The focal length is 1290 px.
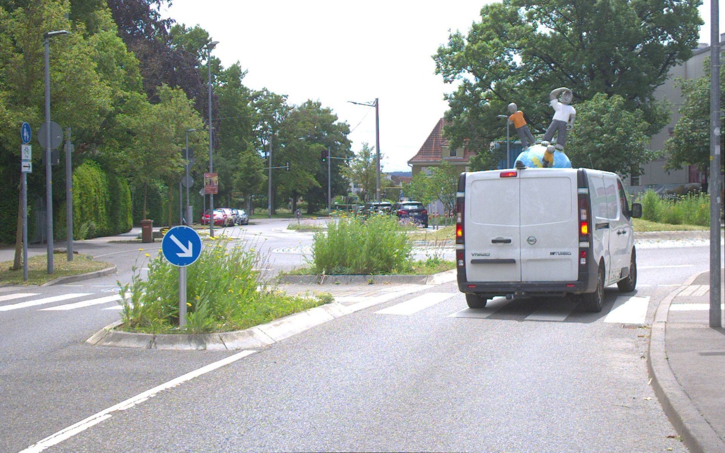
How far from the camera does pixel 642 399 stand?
1022 cm

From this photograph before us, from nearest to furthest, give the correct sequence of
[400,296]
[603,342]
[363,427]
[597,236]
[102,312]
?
[363,427]
[603,342]
[597,236]
[102,312]
[400,296]

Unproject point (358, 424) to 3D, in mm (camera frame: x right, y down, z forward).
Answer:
(-10, 1369, 8815)

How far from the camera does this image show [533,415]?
9.35 metres

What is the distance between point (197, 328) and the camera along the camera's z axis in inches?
509

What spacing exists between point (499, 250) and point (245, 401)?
25.1ft

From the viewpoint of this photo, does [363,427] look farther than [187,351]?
No

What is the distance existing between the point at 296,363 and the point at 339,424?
316 cm

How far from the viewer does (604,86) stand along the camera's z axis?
7232cm

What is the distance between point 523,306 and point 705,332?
454cm

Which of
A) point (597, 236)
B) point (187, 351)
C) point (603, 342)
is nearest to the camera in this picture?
point (187, 351)

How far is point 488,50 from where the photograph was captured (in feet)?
240

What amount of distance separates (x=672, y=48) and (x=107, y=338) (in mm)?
65666

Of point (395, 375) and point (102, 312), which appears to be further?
point (102, 312)

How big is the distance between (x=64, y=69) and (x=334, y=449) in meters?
23.3

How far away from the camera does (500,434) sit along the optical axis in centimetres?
858

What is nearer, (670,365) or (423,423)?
(423,423)

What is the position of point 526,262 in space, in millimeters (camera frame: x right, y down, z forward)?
(2147, 515, 16643)

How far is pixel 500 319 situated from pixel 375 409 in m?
7.23

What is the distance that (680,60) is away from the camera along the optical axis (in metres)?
77.4

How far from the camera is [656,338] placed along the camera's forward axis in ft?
47.5

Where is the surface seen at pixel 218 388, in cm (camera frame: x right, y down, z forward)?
(-113, 132, 1035)

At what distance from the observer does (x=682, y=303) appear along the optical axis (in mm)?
18429
